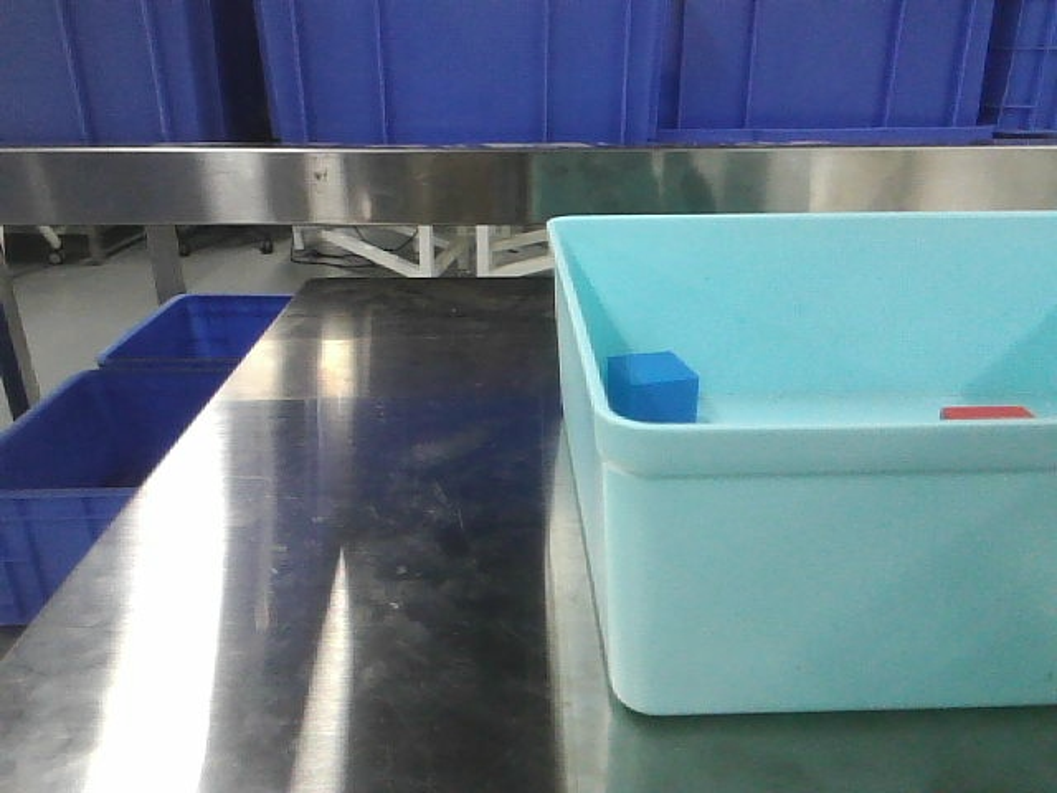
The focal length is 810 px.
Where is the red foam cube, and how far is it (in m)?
(957, 412), 0.441 m
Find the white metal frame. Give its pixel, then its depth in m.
(421, 250), 2.885 m
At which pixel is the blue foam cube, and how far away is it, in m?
(661, 385), 0.382 m
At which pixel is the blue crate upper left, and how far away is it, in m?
(73, 71), 0.658 m
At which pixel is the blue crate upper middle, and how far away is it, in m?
(339, 73), 0.681 m
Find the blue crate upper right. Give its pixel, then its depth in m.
(730, 71), 0.785 m
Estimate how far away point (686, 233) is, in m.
0.416
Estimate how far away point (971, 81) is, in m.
0.816
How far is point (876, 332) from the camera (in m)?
0.437
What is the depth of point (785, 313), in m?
0.430
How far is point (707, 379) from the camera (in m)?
0.439
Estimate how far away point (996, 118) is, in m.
0.821
